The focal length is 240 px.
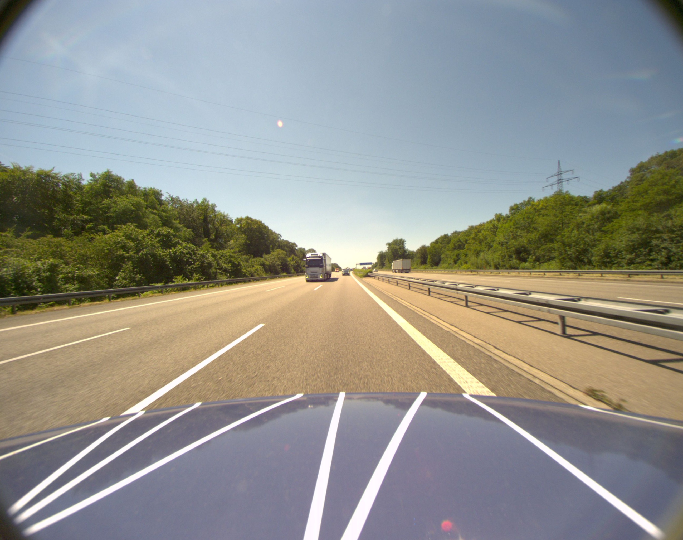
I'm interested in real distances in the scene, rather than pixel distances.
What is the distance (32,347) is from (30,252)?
1522 centimetres

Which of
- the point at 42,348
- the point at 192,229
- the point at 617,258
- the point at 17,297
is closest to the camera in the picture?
the point at 42,348

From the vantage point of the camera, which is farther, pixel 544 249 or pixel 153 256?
pixel 544 249

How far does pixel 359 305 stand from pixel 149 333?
24.4 ft

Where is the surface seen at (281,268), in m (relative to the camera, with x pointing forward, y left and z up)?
(67.32, 17.21, 1.32)

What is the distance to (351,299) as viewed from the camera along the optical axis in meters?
13.0

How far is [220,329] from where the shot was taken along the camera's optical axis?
7068 millimetres

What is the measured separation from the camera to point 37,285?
12.9 m

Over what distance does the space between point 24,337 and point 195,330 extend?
466 cm

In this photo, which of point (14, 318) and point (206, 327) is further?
point (14, 318)

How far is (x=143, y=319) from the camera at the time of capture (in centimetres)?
886

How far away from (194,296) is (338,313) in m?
12.7

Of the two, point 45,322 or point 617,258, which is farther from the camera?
point 617,258

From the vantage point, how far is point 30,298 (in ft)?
40.6

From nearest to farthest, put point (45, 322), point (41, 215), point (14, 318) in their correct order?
point (45, 322) → point (14, 318) → point (41, 215)

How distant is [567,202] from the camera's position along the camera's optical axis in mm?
34450

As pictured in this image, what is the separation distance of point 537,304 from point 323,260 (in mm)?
26853

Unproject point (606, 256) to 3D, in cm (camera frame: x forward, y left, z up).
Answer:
(2295, -2519, 156)

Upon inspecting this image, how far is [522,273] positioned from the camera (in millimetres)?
32522

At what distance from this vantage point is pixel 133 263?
20471mm

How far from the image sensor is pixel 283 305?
1157 centimetres

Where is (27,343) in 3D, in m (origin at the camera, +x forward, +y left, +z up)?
(6.02, 7.91, -1.78)

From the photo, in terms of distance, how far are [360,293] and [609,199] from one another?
74.1m
